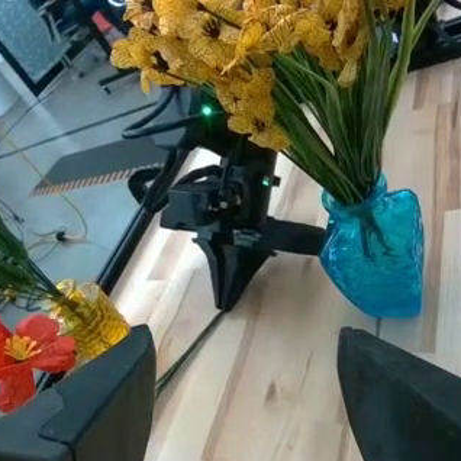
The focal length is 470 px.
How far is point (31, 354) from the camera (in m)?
0.168
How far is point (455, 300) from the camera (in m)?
0.378
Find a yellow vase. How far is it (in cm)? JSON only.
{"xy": [96, 325], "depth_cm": 51.2}
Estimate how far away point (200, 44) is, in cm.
20.7
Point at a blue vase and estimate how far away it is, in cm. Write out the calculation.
Pixel: (373, 239)
Edge pixels: (324, 246), (422, 246)
Span in pixels = 422 - 324 = 98 px
True span: about 7.2 cm
Depth = focal length * true span / span in pixels = 470 * 7.2 / 98 = 34.5 cm
